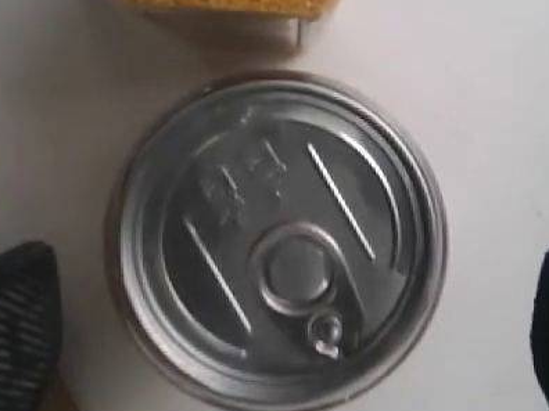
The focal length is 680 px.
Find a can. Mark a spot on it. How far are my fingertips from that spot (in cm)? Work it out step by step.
Where the fingertips would meet: pixel (297, 330), depth ≈ 12.0 cm
Can: pixel (276, 234), depth ≈ 14.9 cm
Forward = object depth − fingertip depth = 14.9 − 12.0 = 2.9 cm
Right of the fingertips ≈ -0.4 cm
Down from the fingertips ≈ -1.3 cm
Total distance = √(forward² + right² + down²) = √(2.9² + (-0.4)² + (-1.3)²) = 3.2 cm
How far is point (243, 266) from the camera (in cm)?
14.8
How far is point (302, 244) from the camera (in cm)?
15.0
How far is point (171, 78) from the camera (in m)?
0.265
